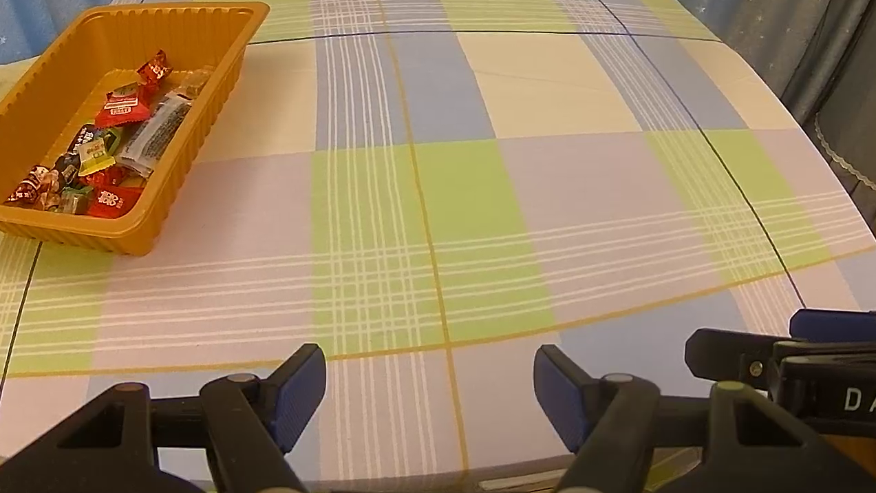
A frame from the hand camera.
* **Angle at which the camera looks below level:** 54°
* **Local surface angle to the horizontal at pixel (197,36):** 74°
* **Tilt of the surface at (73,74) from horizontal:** 76°
